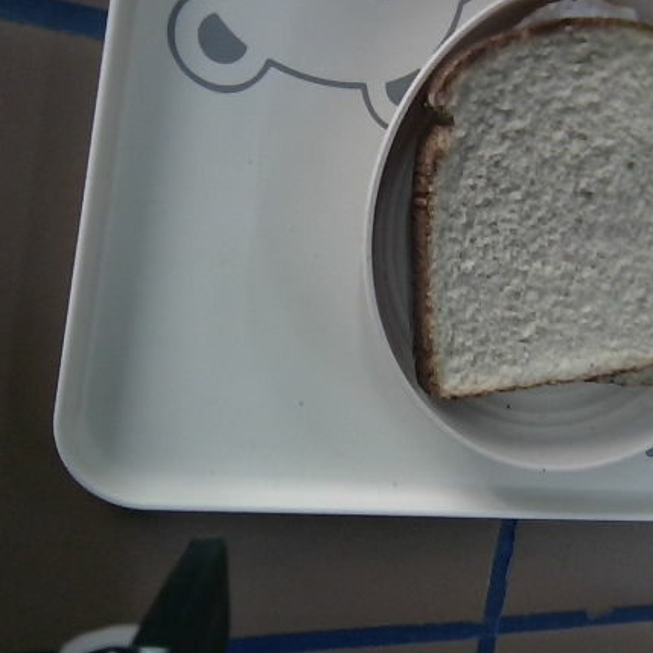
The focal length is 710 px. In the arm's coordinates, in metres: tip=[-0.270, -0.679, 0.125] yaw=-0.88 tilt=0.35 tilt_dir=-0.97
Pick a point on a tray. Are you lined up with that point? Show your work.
Tray: at (230, 382)
Going straight down, the gripper lands at: (306, 406)
Offset right in the image: about -0.028 m
Offset up in the image: about 0.013 m
Image right, in the arm's axes = (cos(yaw), sin(yaw)) = (cos(-0.88), sin(-0.88)) = (0.637, -0.771)
Image up, in the arm's axes = (-sin(yaw), cos(yaw)) = (0.771, 0.637)
Move = offset right * image right + offset up * image up = -0.028 * (0.637, -0.771) + 0.013 * (0.771, 0.637) = (-0.008, 0.030) m
Target = tip + move = (-0.270, -0.679) + (-0.008, 0.030) = (-0.278, -0.649) m
Length of the move = sqrt((-0.008)^2 + 0.030^2) = 0.031 m
Lined up (within 0.02 m)? 0.031 >= 0.02, so no
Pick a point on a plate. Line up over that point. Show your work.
Plate: at (576, 426)
Going straight down, the gripper lands at: (306, 406)
Offset right in the image: about 0.116 m
Offset up in the image: about -0.020 m
Image right, in the arm's axes = (cos(yaw), sin(yaw)) = (cos(-0.88), sin(-0.88)) = (0.637, -0.771)
Image up, in the arm's axes = (-sin(yaw), cos(yaw)) = (0.771, 0.637)
Move = offset right * image right + offset up * image up = 0.116 * (0.637, -0.771) + (-0.020) * (0.771, 0.637) = (0.058, -0.102) m
Target = tip + move = (-0.270, -0.679) + (0.058, -0.102) = (-0.212, -0.781) m
Length of the move = sqrt(0.058^2 + (-0.102)^2) = 0.117 m
Already lined up (within 0.02 m)? 0.117 >= 0.02, so no
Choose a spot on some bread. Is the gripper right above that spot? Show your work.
Bread: at (557, 192)
Going straight down, the gripper lands at: (306, 406)
Offset right in the image: about 0.087 m
Offset up in the image: about 0.081 m
Image right, in the arm's axes = (cos(yaw), sin(yaw)) = (cos(-0.88), sin(-0.88)) = (0.637, -0.771)
Image up, in the arm's axes = (-sin(yaw), cos(yaw)) = (0.771, 0.637)
Move = offset right * image right + offset up * image up = 0.087 * (0.637, -0.771) + 0.081 * (0.771, 0.637) = (0.118, -0.015) m
Target = tip + move = (-0.270, -0.679) + (0.118, -0.015) = (-0.152, -0.694) m
Length of the move = sqrt(0.118^2 + (-0.015)^2) = 0.119 m
Lined up (within 0.02 m)? 0.119 >= 0.02, so no
